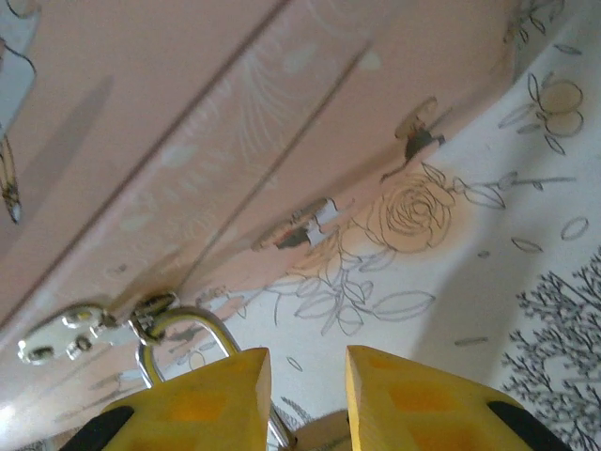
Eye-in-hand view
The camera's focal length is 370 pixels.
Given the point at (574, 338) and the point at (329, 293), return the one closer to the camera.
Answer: The point at (574, 338).
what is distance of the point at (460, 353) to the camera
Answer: About 11.0 cm.
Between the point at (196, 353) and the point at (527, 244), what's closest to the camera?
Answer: The point at (527, 244).
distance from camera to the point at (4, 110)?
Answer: About 8.0 cm.
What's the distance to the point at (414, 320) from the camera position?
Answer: About 11.7 cm.
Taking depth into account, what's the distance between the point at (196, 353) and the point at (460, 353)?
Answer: About 10.7 cm.
